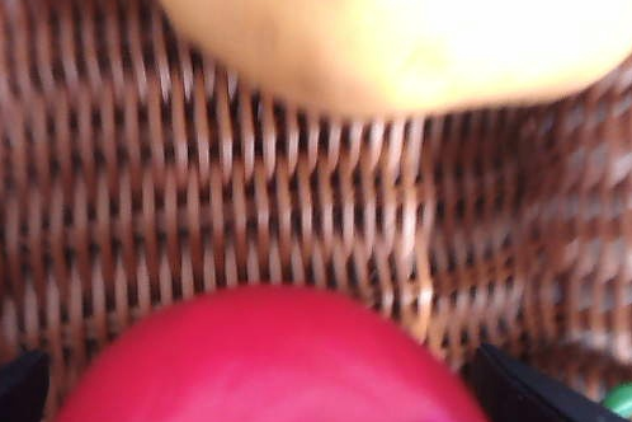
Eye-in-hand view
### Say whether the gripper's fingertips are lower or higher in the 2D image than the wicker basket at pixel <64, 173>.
Lower.

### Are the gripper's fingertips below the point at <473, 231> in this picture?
Yes.

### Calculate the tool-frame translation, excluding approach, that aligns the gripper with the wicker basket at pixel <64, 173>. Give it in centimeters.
Left: 4.8 cm, up: 3.4 cm.

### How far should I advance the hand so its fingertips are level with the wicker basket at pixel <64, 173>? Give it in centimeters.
2.8 cm.

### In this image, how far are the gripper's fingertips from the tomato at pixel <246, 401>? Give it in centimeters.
4.3 cm.

